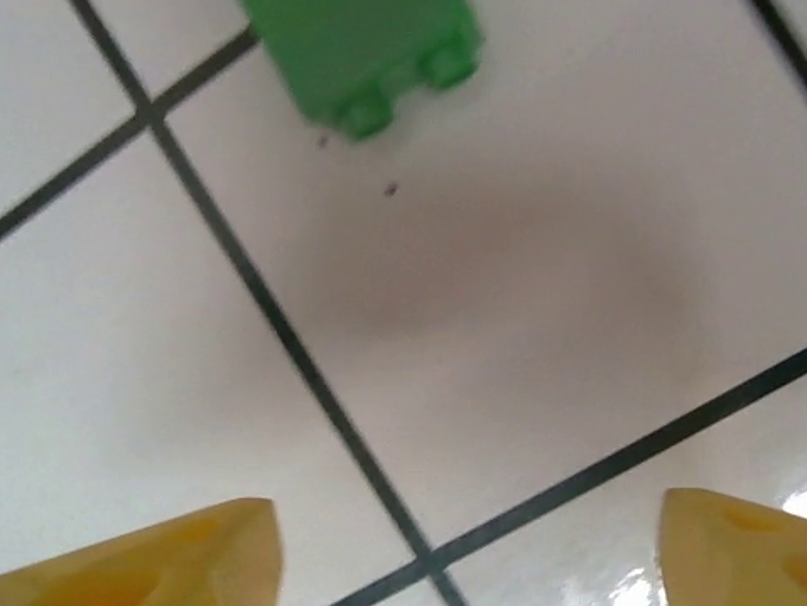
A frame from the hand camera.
How far to the left or right of where the gripper is pointing is the green brick?
0.019 m to the left

How far is the green brick beyond where the jaws currently end, along the gripper axis?
a) 0.028 m
b) 0.045 m
b)

